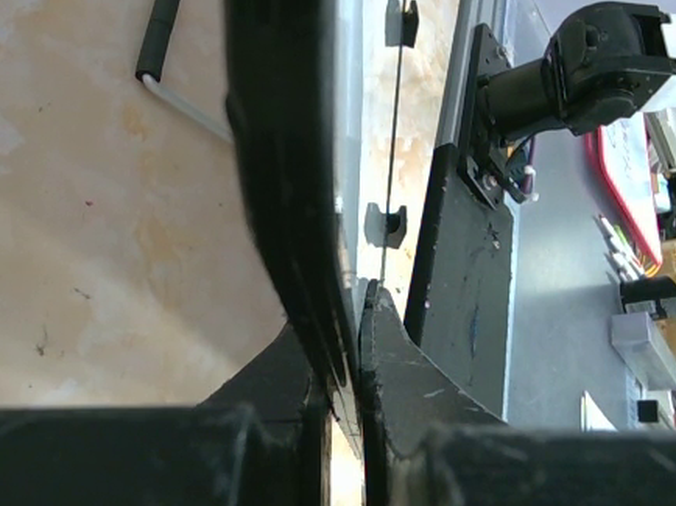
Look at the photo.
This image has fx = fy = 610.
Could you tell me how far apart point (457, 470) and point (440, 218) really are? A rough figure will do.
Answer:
41 cm
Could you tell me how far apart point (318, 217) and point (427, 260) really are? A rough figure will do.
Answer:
36 cm
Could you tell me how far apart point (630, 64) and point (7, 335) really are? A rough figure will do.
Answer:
43 cm
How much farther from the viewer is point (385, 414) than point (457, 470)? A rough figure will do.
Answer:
4 cm
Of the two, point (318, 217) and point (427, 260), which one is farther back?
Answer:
Point (427, 260)
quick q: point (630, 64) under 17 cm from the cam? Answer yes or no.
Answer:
No
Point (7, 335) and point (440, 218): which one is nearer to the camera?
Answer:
Point (7, 335)
